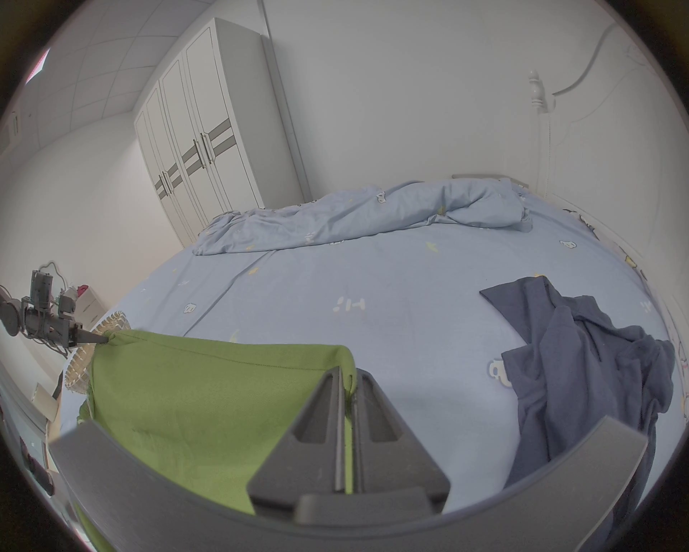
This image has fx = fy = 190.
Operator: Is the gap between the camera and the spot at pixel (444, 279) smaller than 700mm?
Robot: Yes
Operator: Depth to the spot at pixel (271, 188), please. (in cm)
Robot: 116.3cm
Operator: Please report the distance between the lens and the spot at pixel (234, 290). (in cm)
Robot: 39.5cm
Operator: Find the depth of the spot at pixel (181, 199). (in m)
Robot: 1.301m
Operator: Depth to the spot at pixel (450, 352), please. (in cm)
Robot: 18.5cm
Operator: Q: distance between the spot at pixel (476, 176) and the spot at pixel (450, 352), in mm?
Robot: 1329mm
